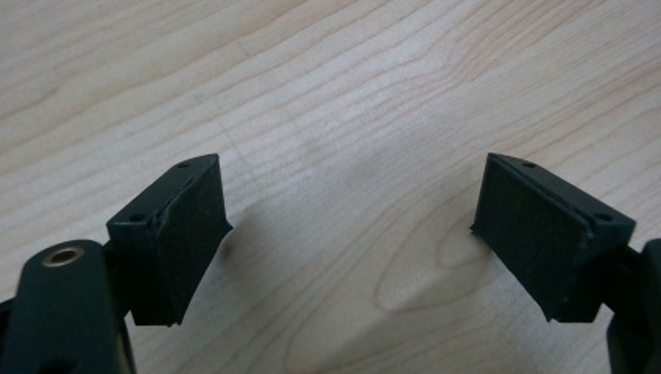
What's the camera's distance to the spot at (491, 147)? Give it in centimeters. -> 11.3 cm.
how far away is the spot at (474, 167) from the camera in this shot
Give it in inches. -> 4.4 in.
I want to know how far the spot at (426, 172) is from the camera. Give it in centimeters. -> 11.1 cm.
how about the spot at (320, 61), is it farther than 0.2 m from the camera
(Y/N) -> N.
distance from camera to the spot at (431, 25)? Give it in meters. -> 0.134 m.
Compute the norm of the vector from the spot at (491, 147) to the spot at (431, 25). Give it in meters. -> 0.057 m.
